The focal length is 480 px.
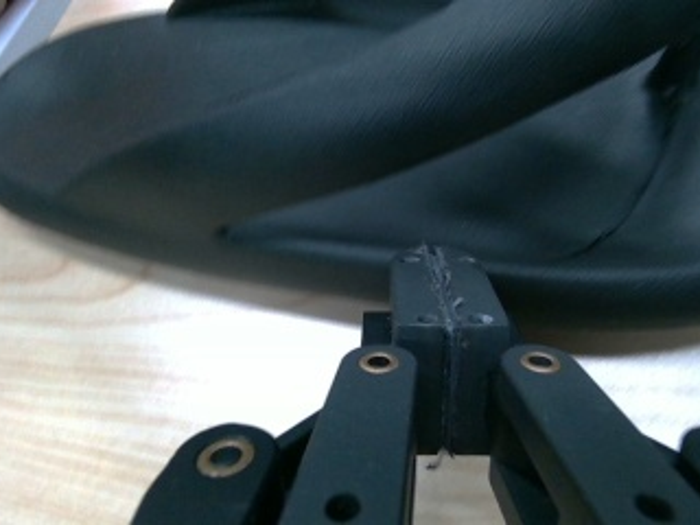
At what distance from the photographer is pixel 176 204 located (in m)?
0.129

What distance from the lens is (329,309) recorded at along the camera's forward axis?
138 millimetres

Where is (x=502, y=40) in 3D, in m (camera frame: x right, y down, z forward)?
(0.028, -0.041, 0.085)

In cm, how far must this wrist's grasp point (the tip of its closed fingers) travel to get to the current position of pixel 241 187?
5.1

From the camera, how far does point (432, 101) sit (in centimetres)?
9.0

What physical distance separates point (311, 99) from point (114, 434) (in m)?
0.108

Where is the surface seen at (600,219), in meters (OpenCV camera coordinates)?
(0.058, -0.010, 0.105)

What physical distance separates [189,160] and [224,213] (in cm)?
1.6

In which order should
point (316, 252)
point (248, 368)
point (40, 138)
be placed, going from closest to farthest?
point (316, 252) → point (248, 368) → point (40, 138)

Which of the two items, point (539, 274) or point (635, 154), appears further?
point (635, 154)

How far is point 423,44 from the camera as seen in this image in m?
0.081

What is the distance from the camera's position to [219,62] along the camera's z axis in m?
0.166

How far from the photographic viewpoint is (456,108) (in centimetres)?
9.2

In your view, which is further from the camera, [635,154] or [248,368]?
[248,368]

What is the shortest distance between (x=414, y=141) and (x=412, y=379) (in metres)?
0.052

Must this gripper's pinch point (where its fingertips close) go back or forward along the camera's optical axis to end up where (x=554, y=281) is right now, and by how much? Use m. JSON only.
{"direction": "back", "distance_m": 0.022}

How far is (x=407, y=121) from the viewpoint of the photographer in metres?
0.094

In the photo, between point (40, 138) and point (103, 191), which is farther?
point (40, 138)

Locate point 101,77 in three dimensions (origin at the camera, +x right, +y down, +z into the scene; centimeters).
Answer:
(-8.6, -6.4, 17.3)

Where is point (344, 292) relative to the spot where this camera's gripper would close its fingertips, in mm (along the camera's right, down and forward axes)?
(-20, 1, 5)

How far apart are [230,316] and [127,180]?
0.153 feet

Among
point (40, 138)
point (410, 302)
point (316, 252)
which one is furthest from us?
point (40, 138)

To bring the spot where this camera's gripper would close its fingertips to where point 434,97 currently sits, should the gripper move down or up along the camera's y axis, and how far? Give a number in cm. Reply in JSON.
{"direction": "up", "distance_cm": 3.9}

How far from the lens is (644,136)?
0.118 metres

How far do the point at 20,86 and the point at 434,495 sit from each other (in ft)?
0.637

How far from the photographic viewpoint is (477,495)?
0.107m
